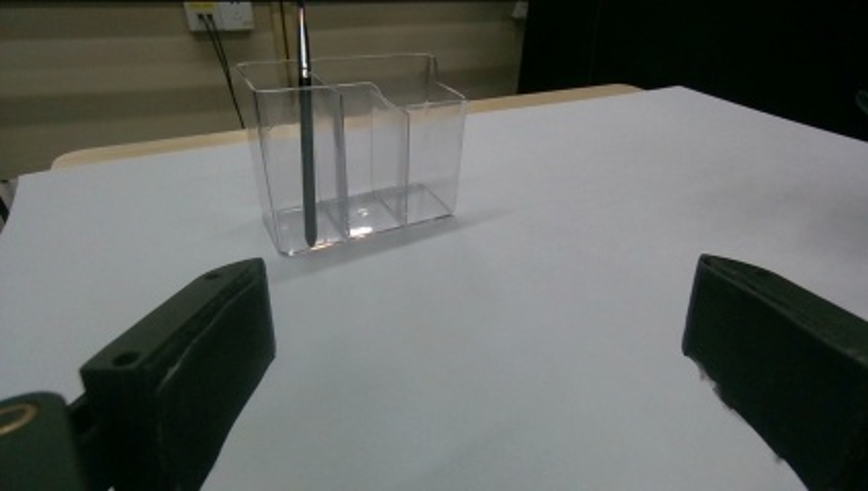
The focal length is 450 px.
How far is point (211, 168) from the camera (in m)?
0.37
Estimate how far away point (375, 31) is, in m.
1.50
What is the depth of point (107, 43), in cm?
113.2
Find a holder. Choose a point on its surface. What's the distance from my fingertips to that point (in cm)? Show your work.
Where the fingertips would meet: at (472, 274), depth ≈ 11.4 cm
Holder: at (387, 111), depth ≈ 25.3 cm
Forward = object depth - fingertip depth = 25.3 - 11.4 = 13.9 cm
Right of the fingertips ≈ -3.6 cm
Down from the fingertips ≈ -8.4 cm
Distance = √(forward² + right² + down²) = √(13.9² + (-3.6)² + (-8.4)²) = 16.6 cm
